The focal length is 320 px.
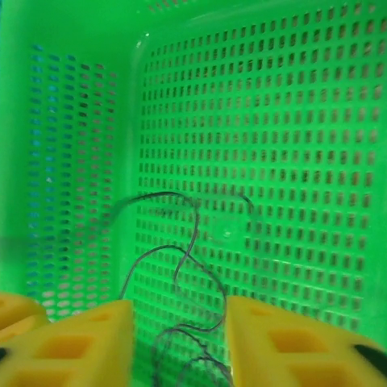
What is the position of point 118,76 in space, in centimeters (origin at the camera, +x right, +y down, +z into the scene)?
(-6.2, -9.6, 25.5)

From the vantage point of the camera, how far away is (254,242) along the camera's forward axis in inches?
8.30

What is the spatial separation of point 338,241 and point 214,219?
0.08m

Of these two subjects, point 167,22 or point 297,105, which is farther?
point 167,22

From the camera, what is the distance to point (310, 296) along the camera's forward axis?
192 millimetres

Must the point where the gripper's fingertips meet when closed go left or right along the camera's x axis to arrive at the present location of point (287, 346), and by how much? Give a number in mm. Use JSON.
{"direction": "right", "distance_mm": 26}

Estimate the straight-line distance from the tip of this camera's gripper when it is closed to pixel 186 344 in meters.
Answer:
0.17

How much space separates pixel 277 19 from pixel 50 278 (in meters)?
0.24

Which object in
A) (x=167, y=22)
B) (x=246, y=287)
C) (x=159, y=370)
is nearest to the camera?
(x=246, y=287)

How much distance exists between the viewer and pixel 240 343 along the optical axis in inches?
3.14

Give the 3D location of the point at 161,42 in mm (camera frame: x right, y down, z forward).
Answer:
(-25, -119, 245)

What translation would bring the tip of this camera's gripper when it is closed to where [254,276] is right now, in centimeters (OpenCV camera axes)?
(4.4, 1.9, 11.8)

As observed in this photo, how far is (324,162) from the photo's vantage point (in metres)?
0.19

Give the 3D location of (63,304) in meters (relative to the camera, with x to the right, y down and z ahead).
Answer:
(-0.103, 0.089, 0.245)

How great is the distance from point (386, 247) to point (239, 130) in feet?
0.36

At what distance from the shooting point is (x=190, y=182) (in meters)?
0.23

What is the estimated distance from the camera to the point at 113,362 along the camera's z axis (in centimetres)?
7.2

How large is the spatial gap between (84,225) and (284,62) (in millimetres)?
187

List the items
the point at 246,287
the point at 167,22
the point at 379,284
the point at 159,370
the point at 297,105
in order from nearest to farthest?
1. the point at 379,284
2. the point at 297,105
3. the point at 246,287
4. the point at 167,22
5. the point at 159,370

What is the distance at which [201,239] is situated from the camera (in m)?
0.23

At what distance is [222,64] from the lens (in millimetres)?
219

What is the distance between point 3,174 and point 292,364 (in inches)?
8.25

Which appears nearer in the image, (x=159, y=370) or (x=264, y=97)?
(x=264, y=97)

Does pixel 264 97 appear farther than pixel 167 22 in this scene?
No

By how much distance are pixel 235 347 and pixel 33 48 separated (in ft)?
0.72

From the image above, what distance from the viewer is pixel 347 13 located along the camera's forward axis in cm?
17.7

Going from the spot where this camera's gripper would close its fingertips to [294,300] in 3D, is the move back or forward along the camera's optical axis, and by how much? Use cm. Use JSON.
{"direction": "forward", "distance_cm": 10.4}
